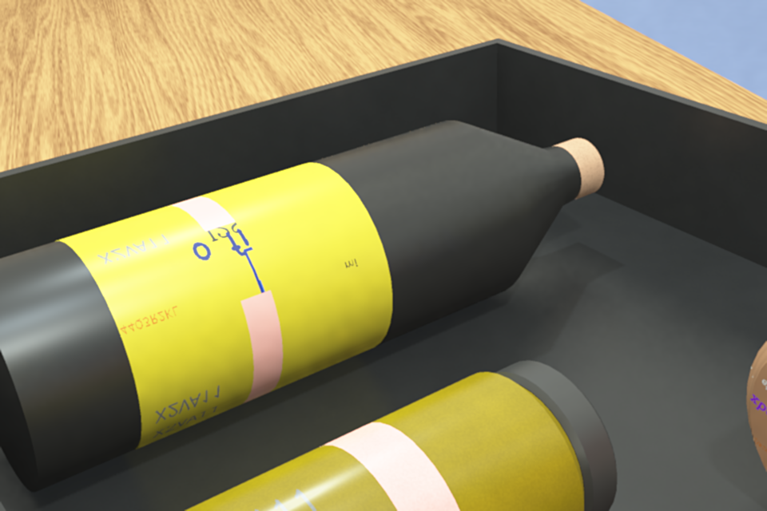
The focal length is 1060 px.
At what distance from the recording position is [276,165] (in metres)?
0.593

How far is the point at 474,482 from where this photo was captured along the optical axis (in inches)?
12.48

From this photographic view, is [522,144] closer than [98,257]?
No

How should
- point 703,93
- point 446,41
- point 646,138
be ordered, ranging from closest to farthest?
point 646,138
point 703,93
point 446,41

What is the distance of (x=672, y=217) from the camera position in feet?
1.908

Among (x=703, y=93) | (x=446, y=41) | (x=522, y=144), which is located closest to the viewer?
(x=522, y=144)

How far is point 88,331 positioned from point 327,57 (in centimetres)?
55.4

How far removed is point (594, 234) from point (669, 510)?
0.221 metres

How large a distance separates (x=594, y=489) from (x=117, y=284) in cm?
18.3

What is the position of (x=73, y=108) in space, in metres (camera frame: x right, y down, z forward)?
(-0.236, -0.113, 0.806)

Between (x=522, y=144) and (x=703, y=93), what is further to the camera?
(x=703, y=93)

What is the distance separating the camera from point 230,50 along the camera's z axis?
920mm

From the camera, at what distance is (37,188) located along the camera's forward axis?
514 mm

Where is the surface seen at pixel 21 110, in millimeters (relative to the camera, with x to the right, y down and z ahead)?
(-277, -111, 806)

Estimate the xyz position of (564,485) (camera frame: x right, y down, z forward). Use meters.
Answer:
(0.057, 0.072, 0.331)

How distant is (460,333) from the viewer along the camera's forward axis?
49.7cm

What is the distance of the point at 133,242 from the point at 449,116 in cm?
30.0

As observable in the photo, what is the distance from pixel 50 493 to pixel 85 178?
17.8 cm

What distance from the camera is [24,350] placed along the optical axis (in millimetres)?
364

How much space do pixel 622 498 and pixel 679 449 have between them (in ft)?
0.128

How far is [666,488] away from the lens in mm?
396

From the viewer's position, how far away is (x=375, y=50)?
2.960 ft

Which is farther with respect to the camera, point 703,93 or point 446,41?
point 446,41
